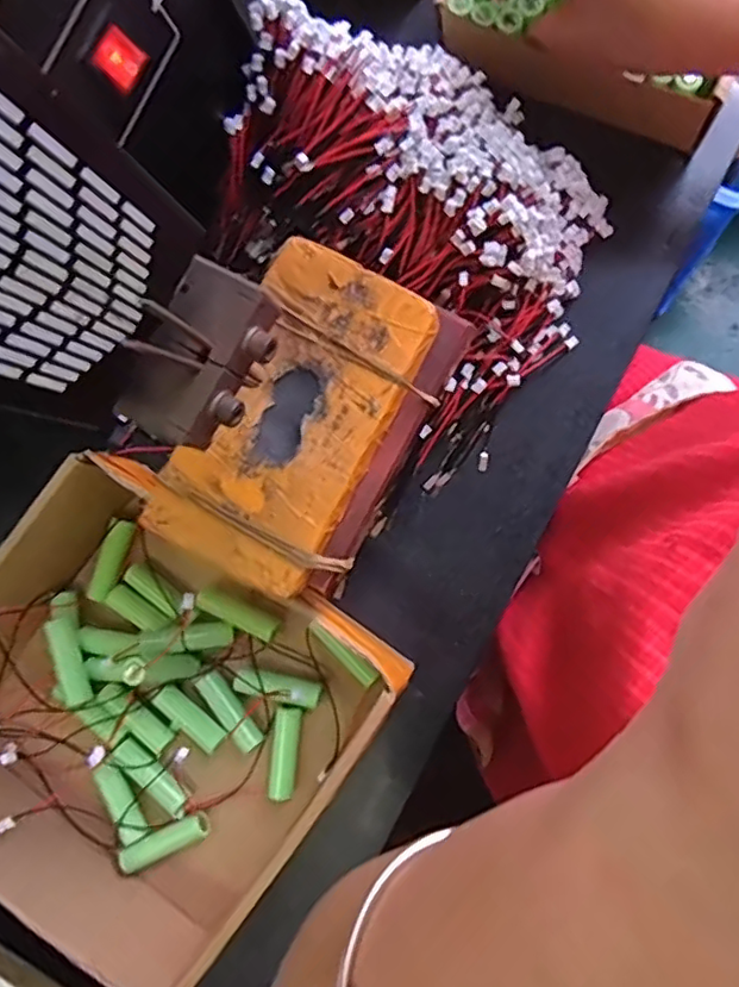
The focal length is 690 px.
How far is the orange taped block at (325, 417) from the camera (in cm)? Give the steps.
Edges: (385, 277), (227, 575)
True size ≈ 15.4 cm
Size in the image = √((385 - 227)² + (575 - 277)²) = 337 px
Distance from the camera = focal length · true size / size in the image = 690 · 15.4 / 337 = 31.5 cm
